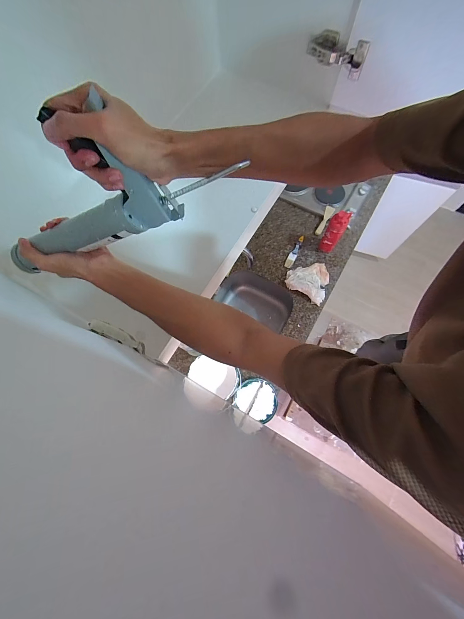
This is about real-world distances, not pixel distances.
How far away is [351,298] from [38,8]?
2.310m

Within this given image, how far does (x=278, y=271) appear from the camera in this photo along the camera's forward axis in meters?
1.241

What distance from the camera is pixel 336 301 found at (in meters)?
2.258

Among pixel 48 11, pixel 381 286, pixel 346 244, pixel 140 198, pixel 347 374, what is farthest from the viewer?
pixel 381 286

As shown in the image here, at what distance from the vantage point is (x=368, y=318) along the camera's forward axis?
2189mm

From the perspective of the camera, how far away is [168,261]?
50.4 centimetres

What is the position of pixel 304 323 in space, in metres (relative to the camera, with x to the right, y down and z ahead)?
(0.324, 0.064, 1.158)

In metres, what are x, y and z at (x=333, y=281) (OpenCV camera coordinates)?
(0.477, -0.134, 1.212)

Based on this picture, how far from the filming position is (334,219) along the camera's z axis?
105.5cm

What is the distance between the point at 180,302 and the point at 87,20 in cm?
48.9

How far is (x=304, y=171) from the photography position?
32.4 cm

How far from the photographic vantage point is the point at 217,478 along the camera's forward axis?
1.520ft

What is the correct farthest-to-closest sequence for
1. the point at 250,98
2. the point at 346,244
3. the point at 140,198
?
1. the point at 346,244
2. the point at 250,98
3. the point at 140,198

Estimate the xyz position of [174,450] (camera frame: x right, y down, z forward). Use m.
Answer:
(-0.114, 0.282, 0.517)

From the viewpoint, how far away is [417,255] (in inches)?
84.78

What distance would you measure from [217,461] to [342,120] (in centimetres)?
56.8

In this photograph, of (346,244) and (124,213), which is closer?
(124,213)

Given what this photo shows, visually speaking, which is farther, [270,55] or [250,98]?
[250,98]

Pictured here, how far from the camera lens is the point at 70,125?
213mm

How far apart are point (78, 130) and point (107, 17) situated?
388 mm

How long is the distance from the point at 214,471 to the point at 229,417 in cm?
11.2

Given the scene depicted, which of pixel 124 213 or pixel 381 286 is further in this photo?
pixel 381 286

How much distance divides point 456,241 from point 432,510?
8.493 feet
